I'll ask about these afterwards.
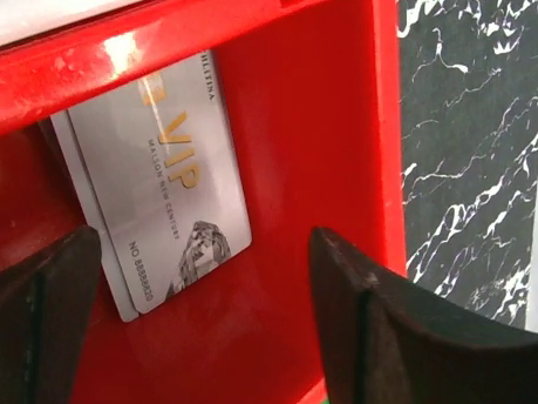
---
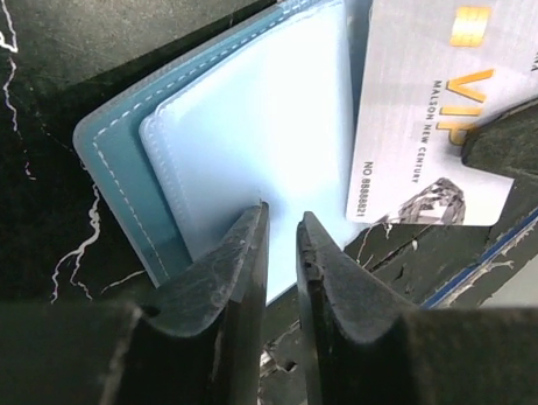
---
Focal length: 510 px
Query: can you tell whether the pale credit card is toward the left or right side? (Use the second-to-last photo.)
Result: Left.
